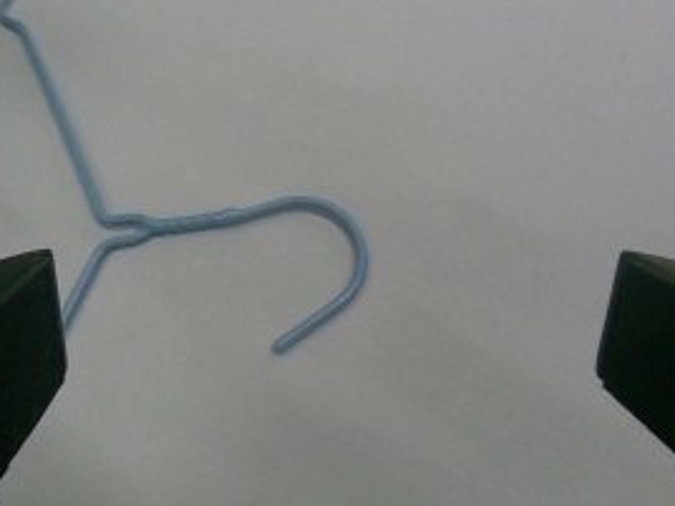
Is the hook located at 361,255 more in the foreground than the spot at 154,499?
no
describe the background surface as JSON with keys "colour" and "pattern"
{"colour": "light grey", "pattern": "plain"}
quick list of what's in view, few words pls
wire hanger, two dark gripper fingers
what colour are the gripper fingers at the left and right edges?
They're very dark, close to black.
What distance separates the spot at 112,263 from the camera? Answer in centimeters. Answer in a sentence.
It's about 20.2 centimeters away.
